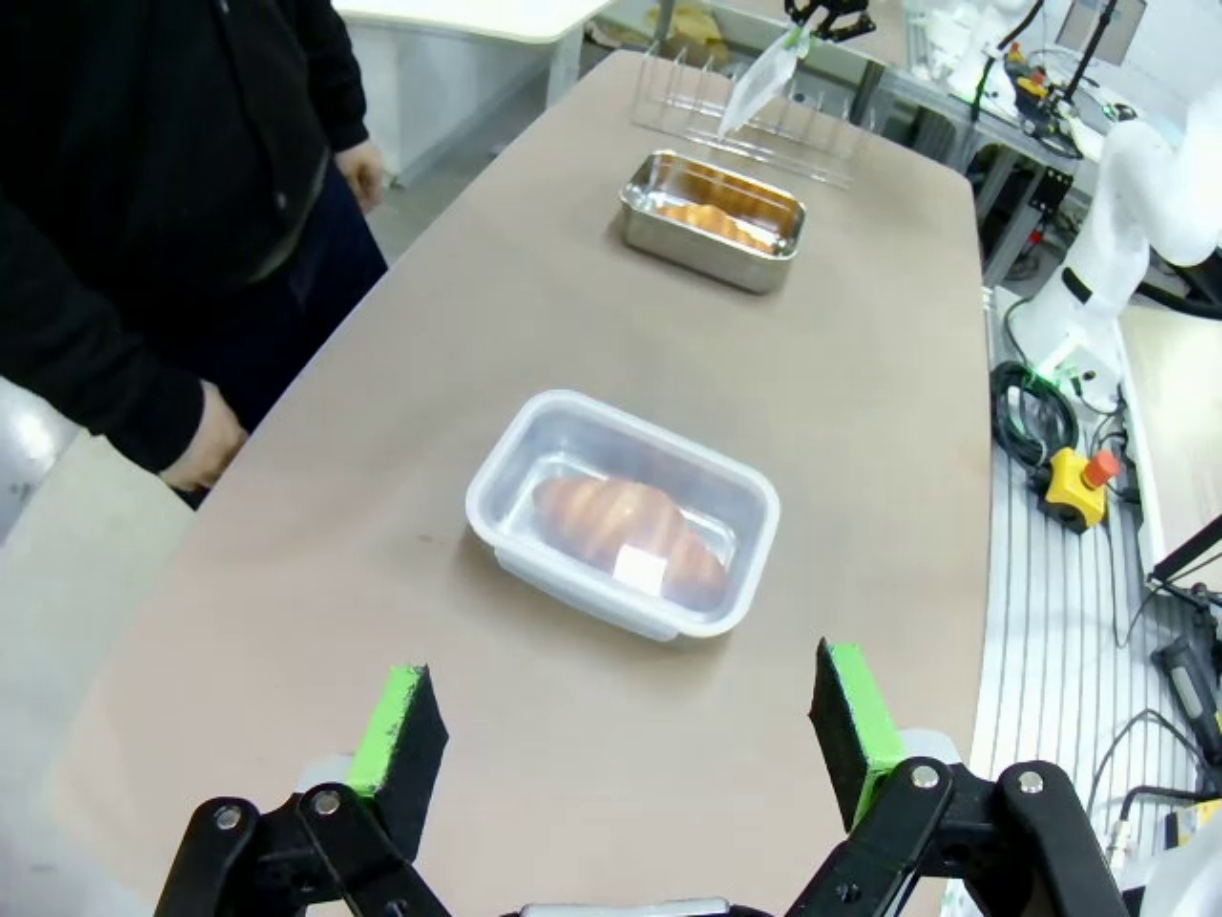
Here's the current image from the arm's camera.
Q: What does the container at pixel column 646, row 583 measure across (m)? Just the number.
A: 0.136
Q: What's the distance from my viewpoint to the container at pixel column 646, row 583 (m)? Just the number.
A: 0.450
Q: How long is it, the container at pixel column 646, row 583 (m)? Just the number.
A: 0.197
